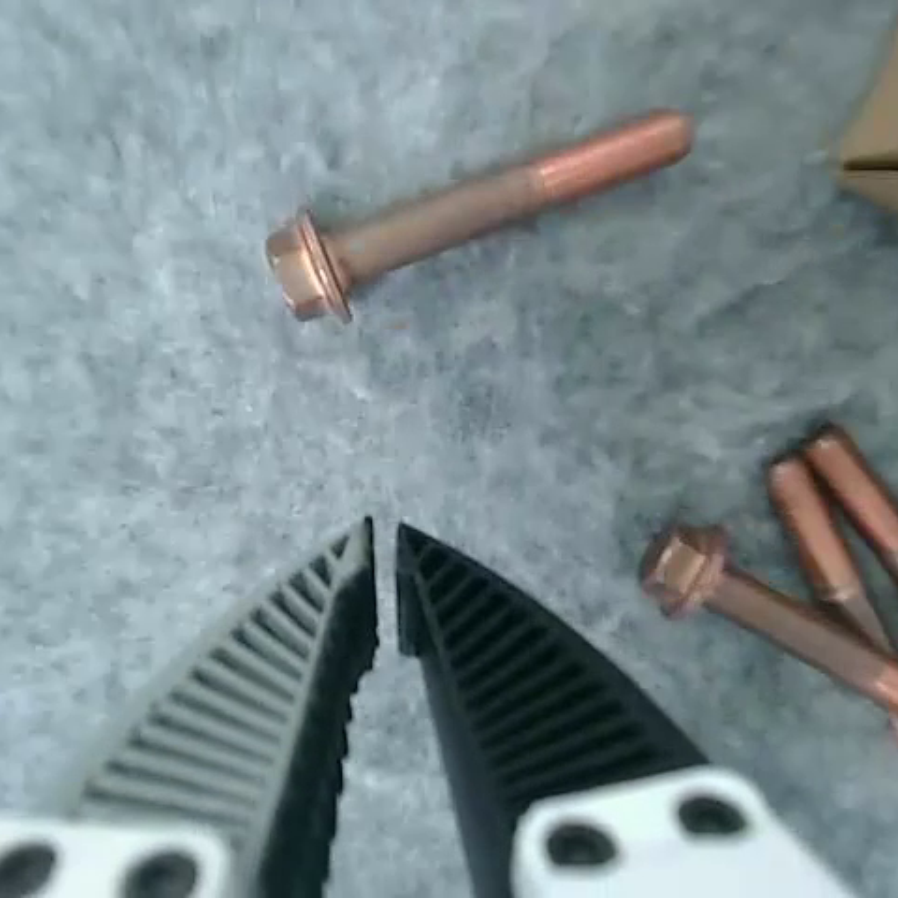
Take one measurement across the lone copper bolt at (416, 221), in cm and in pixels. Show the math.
Actual size ≈ 6.3 cm
Edges: (282, 286), (625, 121)
Apparent size = √((625 − 282)² + (286 − 121)²) = 381 px
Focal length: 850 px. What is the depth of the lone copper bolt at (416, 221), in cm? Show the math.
Distance from the camera = focal length × actual size / apparent size = 850 × 6.3 / 381 = 14.1 cm
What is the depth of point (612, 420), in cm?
15.9
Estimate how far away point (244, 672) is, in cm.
9.8
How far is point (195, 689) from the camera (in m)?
0.10
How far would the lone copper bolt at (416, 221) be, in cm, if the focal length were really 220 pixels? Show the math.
Distance from the camera = focal length × actual size / apparent size = 220 × 6.3 / 381 = 3.6 cm
